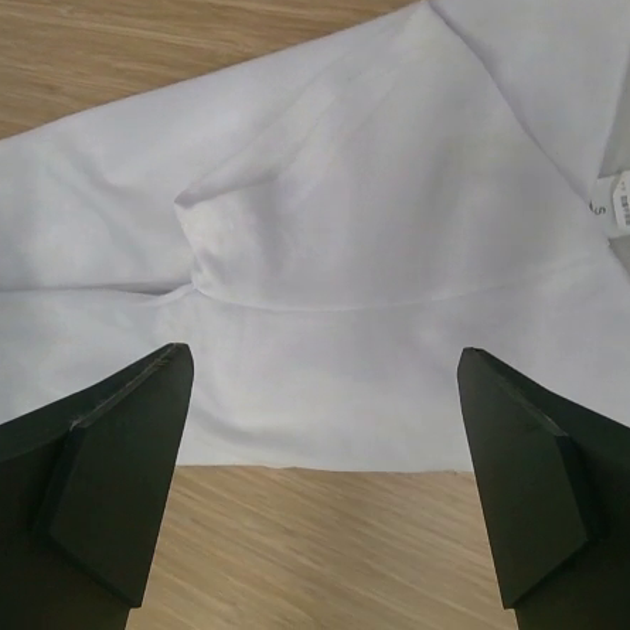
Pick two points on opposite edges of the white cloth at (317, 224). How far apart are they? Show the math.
True span ≈ 21.4 cm
Edges: (310, 42), (327, 468)
Apparent span = √((327 - 310)² + (468 - 42)²) = 426 px
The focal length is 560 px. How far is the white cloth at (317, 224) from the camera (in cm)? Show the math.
Distance = focal length · true span / apparent span = 560 · 21.4 / 426 = 28.1 cm
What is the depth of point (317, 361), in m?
0.284
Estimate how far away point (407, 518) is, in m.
0.277
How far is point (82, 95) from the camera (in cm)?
32.3
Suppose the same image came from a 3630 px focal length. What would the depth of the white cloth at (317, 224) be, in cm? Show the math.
Distance = focal length · true span / apparent span = 3630 · 21.4 / 426 = 182.4 cm
